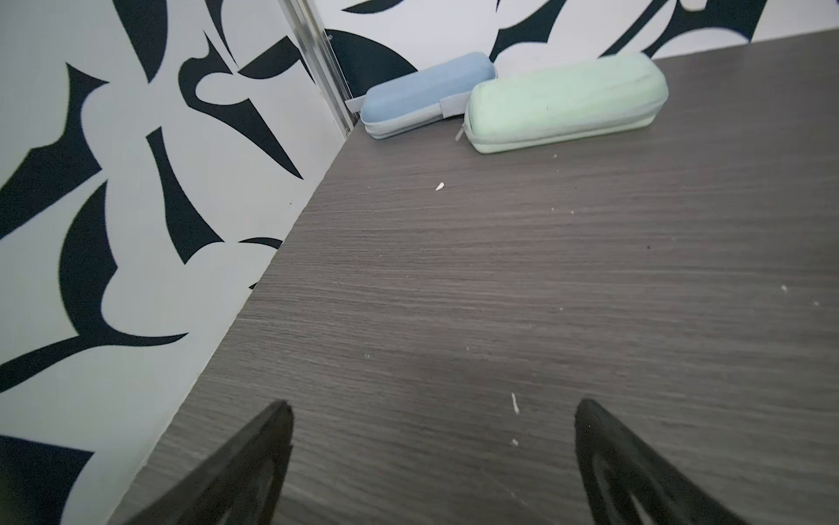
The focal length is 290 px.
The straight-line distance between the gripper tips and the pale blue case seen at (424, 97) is 358 mm.
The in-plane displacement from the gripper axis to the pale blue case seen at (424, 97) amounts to 4 mm right and 89 mm up.
